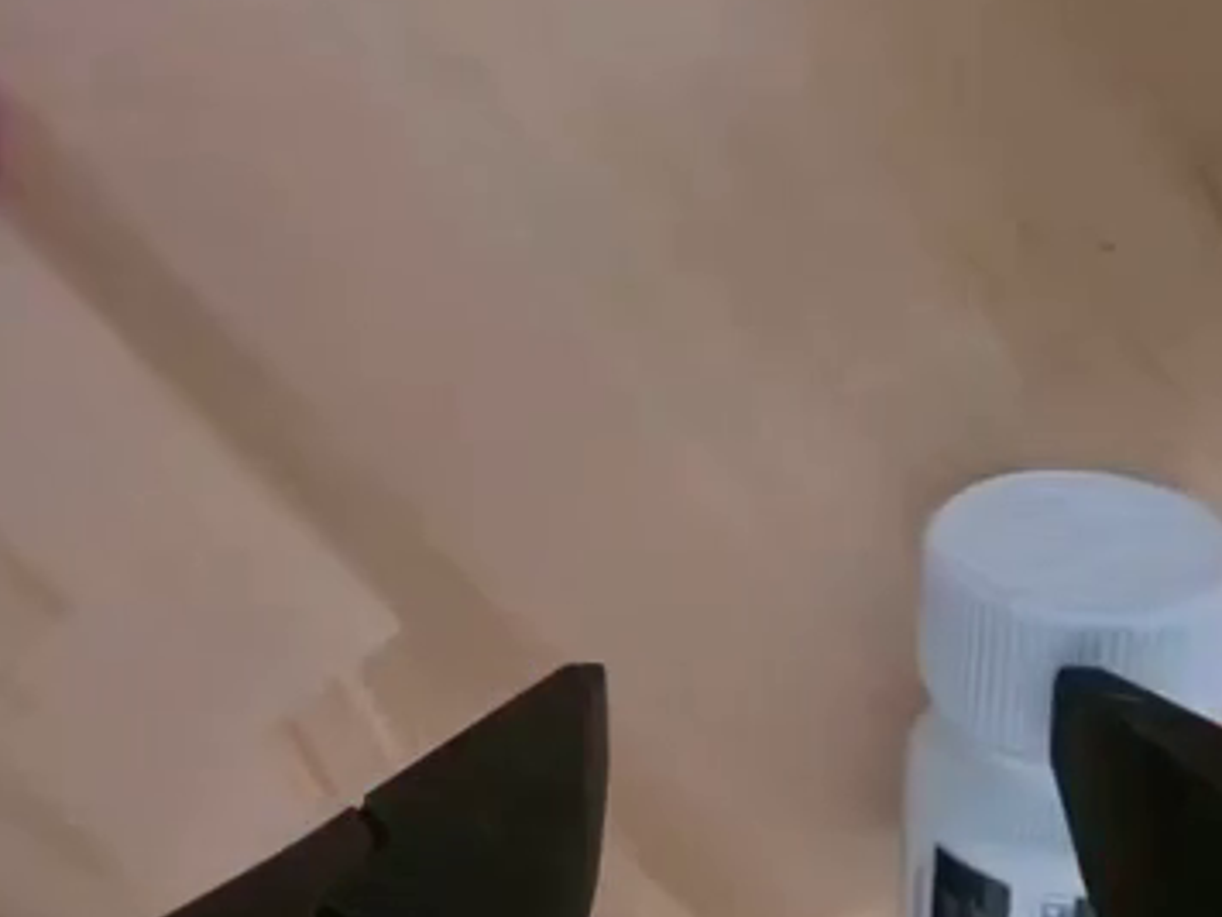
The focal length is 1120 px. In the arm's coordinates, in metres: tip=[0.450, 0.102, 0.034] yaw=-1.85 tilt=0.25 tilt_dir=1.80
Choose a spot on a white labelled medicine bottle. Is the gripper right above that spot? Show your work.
White labelled medicine bottle: at (1041, 791)
Spot straight below the gripper: (884, 532)
Gap right in the picture ≈ 0.020 m
Gap up in the picture ≈ -0.012 m
Picture right, in the arm's axes = (cos(yaw), sin(yaw)) = (cos(-1.85), sin(-1.85)) = (-0.276, -0.961)
Picture up, in the arm's axes = (-sin(yaw), cos(yaw)) = (0.961, -0.276)
Move = gap right * picture right + gap up * picture up = 0.020 * (-0.276, -0.961) + (-0.012) * (0.961, -0.276) = (-0.017, -0.016) m
New position = tip + move = (0.450, 0.102) + (-0.017, -0.016) = (0.433, 0.086) m
Length of the move = sqrt((-0.017)^2 + (-0.016)^2) = 0.023 m
Lined up (within 0.02 m)? 0.023 >= 0.02, so no
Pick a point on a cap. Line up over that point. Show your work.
Cap: at (1076, 595)
Spot straight below the gripper: (884, 532)
Gap right in the picture ≈ 0.021 m
Gap up in the picture ≈ 0.009 m (measured in the arm's xy plane; from this camera angle, the point appears below the landing spot)
Picture right, in the arm's axes = (cos(yaw), sin(yaw)) = (cos(-1.85), sin(-1.85)) = (-0.276, -0.961)
Picture up, in the arm's axes = (-sin(yaw), cos(yaw)) = (0.961, -0.276)
Move = gap right * picture right + gap up * picture up = 0.021 * (-0.276, -0.961) + 0.009 * (0.961, -0.276) = (0.003, -0.023) m
New position = tip + move = (0.450, 0.102) + (0.003, -0.023) = (0.453, 0.079) m
Length of the move = sqrt(0.003^2 + (-0.023)^2) = 0.023 m
Lined up before moving (within 0.02 m)? 0.023 >= 0.02, so no
